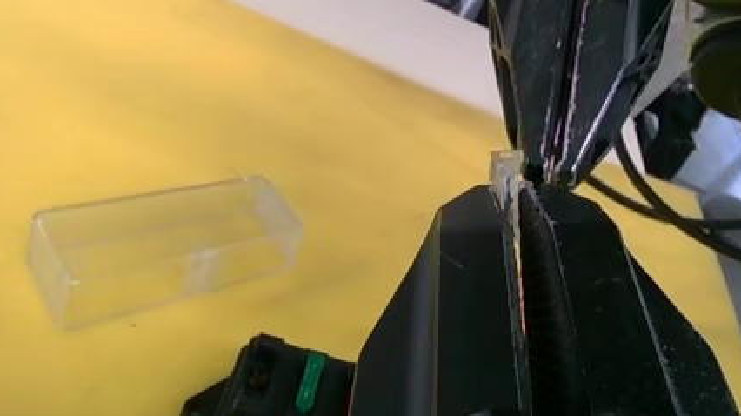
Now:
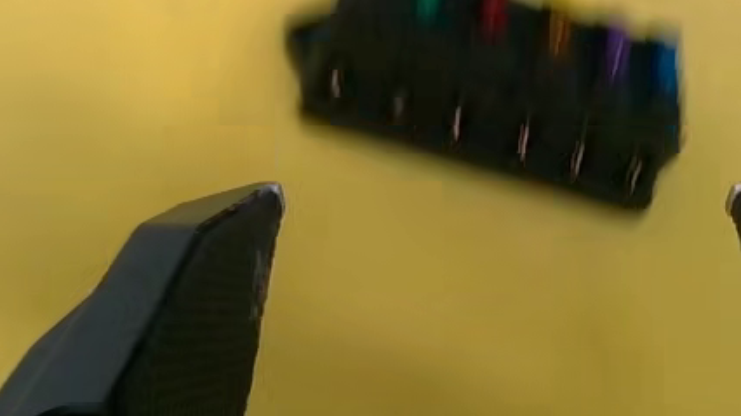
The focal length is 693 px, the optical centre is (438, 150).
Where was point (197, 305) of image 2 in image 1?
on the gripper
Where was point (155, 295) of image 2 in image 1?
on the gripper
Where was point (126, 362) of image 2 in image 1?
on the gripper
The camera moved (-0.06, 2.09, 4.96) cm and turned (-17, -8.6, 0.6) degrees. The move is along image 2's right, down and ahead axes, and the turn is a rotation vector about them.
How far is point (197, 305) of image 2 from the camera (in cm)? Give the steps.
Same point in image 1: it moves with the camera, so can't triangulate
Depth: about 7.0 cm
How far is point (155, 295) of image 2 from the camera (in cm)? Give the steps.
Same point in image 1: it moves with the camera, so can't triangulate
Depth: about 6.4 cm
